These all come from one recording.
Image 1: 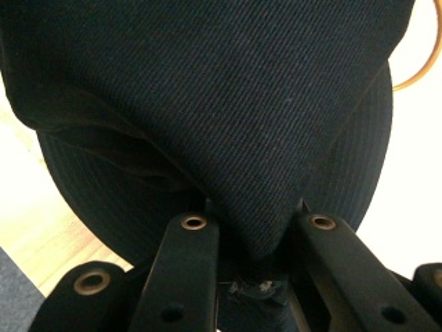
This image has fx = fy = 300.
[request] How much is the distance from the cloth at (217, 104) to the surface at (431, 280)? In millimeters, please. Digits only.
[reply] 58
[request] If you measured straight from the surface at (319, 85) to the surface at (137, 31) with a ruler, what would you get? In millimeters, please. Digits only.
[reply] 47
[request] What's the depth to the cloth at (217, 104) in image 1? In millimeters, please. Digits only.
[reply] 72
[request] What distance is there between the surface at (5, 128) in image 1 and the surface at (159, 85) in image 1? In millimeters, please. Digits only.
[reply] 285
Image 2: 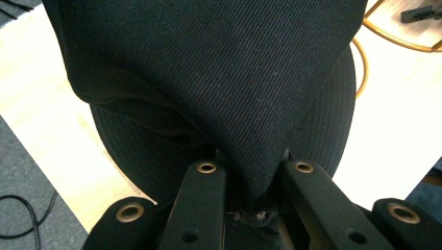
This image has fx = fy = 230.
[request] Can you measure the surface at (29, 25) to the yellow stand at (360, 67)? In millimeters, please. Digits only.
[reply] 537
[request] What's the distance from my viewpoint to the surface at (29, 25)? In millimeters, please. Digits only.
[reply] 355
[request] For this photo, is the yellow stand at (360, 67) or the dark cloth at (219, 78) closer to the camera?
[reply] dark cloth
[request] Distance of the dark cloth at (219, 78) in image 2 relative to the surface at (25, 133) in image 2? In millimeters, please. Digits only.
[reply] 382
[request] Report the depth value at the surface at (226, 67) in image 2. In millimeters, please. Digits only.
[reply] 71
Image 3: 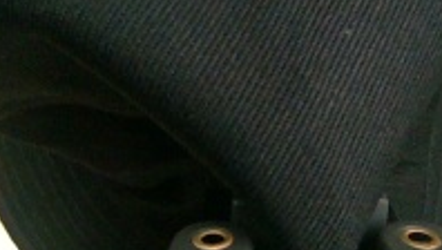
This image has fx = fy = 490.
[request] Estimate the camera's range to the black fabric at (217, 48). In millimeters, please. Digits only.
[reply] 72
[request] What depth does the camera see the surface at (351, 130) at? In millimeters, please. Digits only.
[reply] 73
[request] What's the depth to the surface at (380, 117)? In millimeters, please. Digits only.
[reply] 75
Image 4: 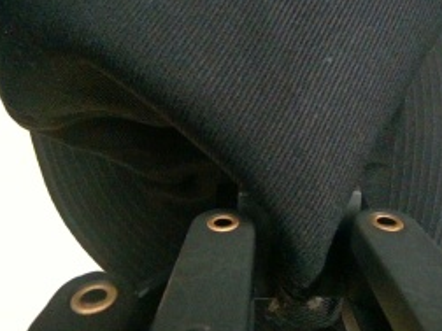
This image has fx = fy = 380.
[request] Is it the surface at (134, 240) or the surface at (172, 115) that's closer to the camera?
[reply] surface at (172, 115)
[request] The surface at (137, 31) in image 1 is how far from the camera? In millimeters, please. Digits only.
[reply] 71
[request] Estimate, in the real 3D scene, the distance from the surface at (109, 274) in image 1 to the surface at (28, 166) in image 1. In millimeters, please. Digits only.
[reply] 273
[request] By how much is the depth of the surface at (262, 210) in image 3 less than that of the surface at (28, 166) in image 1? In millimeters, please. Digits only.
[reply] 206
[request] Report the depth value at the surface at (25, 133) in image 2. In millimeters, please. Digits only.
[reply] 326
